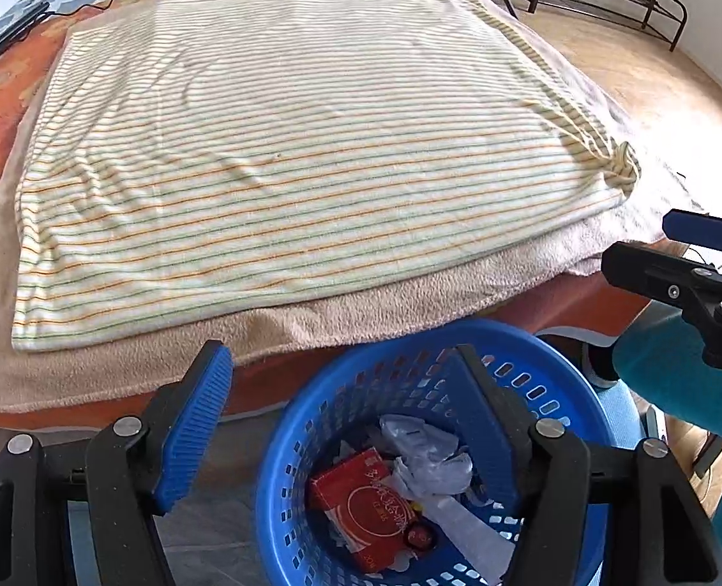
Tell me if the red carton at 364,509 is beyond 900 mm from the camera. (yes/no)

no

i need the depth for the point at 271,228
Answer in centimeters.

22.3 cm

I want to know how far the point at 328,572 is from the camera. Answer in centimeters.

28.5 cm

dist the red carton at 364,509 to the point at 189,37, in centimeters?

53.5 cm

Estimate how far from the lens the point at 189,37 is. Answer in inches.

12.7 in

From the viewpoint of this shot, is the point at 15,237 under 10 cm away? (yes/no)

no

